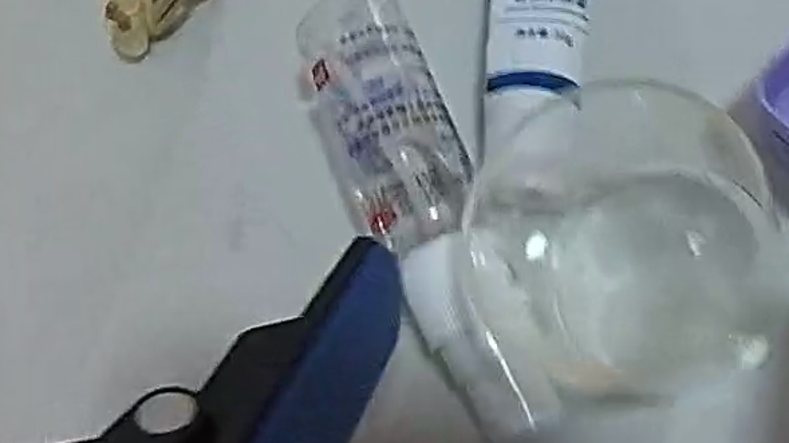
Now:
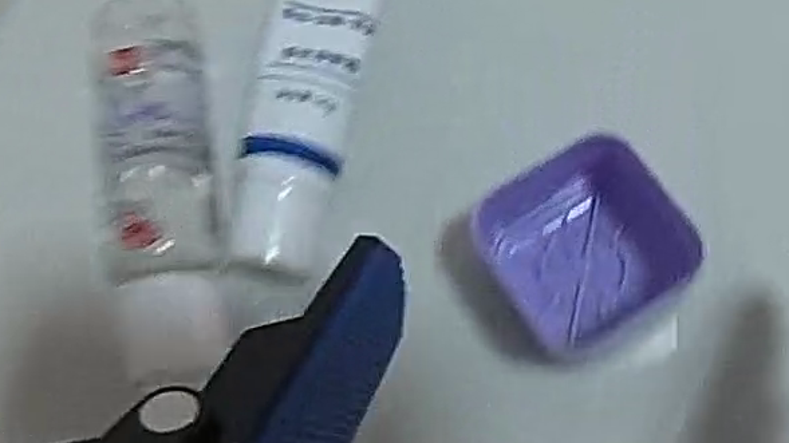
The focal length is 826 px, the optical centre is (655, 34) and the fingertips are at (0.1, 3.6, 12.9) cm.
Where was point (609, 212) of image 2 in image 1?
out of view
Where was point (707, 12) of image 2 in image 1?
out of view
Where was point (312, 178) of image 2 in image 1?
[561, 104]
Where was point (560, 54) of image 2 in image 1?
out of view
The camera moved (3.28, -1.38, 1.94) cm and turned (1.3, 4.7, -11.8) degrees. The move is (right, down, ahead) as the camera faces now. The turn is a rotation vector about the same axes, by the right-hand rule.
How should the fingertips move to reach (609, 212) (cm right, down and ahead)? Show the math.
Same point in image 1: out of view, so can't triangulate
Depth ≈ 13.4 cm
Right of the camera = (x − centre x) × depth ÷ focal length = (609 − 655) × 13.4 ÷ 826 = -0.7 cm
Down from the camera = (y − centre y) × depth ÷ focal length = (212 − 34) × 13.4 ÷ 826 = 2.9 cm
From the fingertips = (right, down, depth) − fingertips = (-0.7, 2.9, 13.4) − (0.1, 3.6, 12.9) = (-0.8, -0.7, 0.5) cm
Is that point where the fingertips would close? maybe
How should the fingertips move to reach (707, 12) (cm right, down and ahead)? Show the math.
Same point in image 1: out of view, so can't triangulate
Depth ≈ 18.2 cm
Right of the camera = (x − centre x) × depth ÷ focal length = (707 − 655) × 18.2 ÷ 826 = 1.1 cm
Down from the camera = (y − centre y) × depth ÷ focal length = (12 − 34) × 18.2 ÷ 826 = -0.5 cm
From the fingertips = (right, down, depth) − fingertips = (1.1, -0.5, 18.2) − (0.1, 3.6, 12.9) = (1.0, -4.1, 5.3) cm
Is that point where the fingertips would close? no
